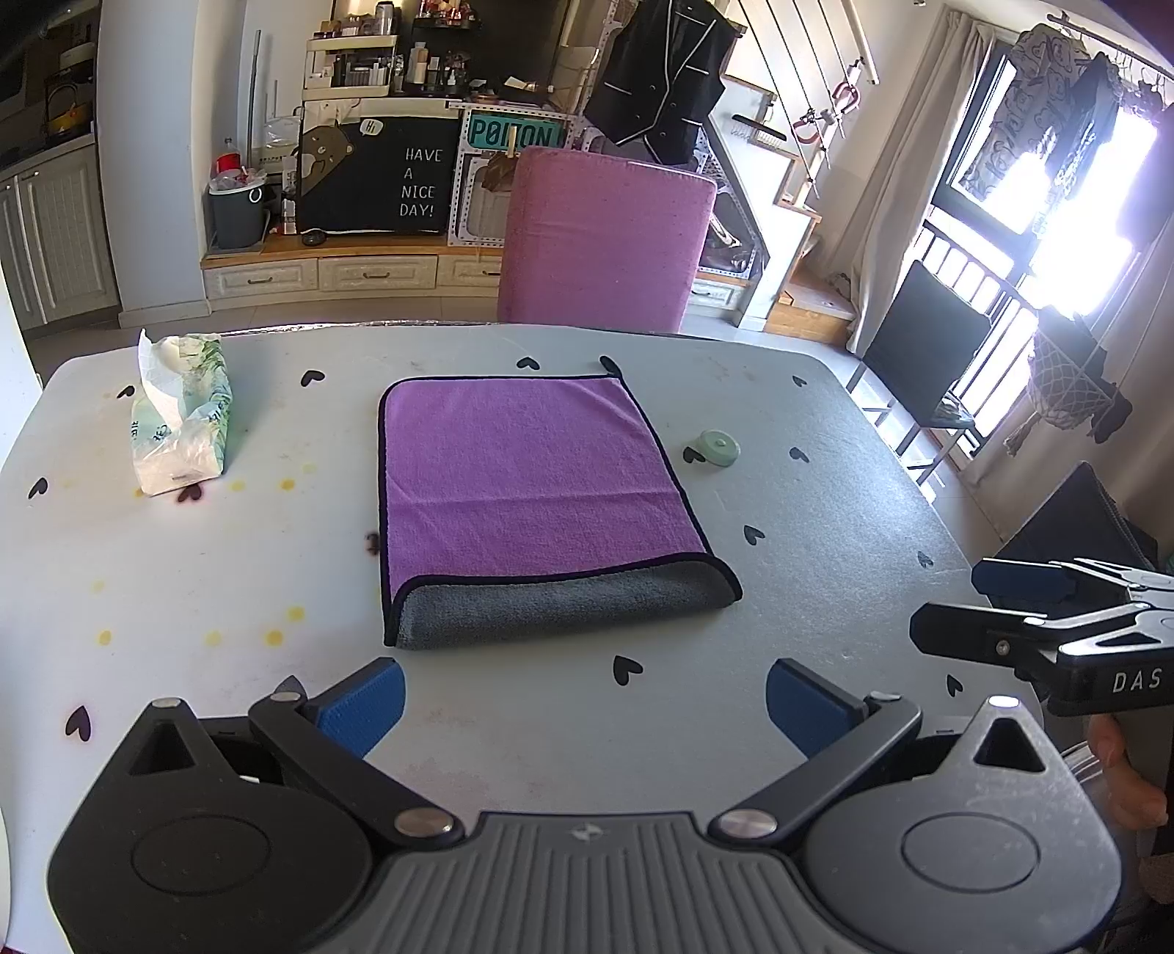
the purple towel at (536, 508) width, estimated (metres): 0.30
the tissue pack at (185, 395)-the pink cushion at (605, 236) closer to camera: tissue pack
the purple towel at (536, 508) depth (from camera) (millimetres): 502
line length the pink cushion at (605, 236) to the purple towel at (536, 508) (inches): 66
